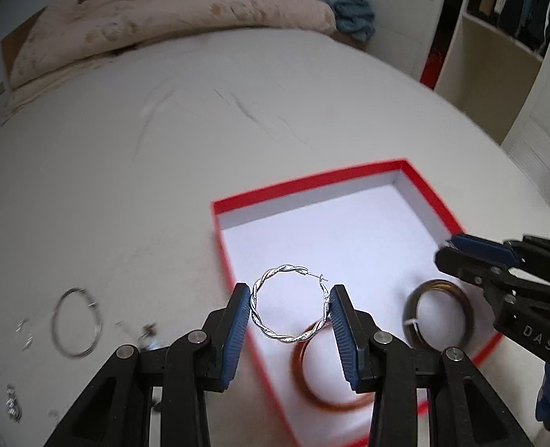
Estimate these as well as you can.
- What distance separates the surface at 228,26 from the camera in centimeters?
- Roughly 76.1 centimetres.
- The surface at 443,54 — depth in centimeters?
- Roughly 85.3 centimetres.
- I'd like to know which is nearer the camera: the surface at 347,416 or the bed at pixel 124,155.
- The surface at 347,416.
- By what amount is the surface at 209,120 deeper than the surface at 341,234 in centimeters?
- Roughly 11.9 centimetres.
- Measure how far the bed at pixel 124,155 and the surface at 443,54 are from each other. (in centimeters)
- Roughly 148.2 centimetres.
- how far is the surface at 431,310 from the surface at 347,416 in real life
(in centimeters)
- Roughly 11.6 centimetres.
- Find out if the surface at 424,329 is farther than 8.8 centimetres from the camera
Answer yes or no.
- Yes.
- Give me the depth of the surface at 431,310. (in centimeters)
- Roughly 17.6 centimetres.
